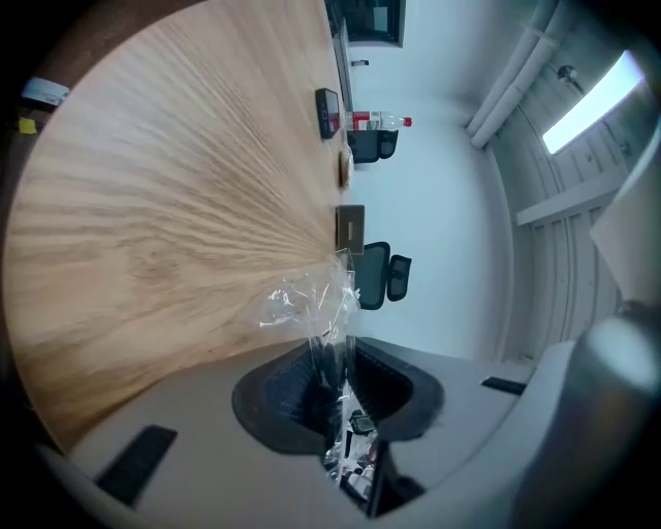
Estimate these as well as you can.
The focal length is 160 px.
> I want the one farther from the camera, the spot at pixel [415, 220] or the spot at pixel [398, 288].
The spot at pixel [415, 220].
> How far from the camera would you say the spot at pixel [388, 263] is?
104.5cm.
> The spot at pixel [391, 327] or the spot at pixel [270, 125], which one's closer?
The spot at pixel [270, 125].
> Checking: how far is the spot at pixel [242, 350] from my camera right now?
8.2cm.
